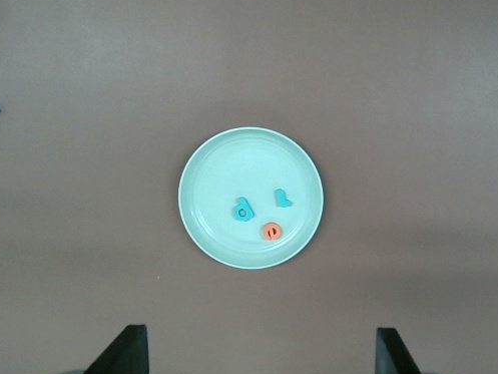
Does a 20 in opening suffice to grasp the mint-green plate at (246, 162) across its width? Yes.
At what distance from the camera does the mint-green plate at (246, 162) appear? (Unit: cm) About 54.3 cm.
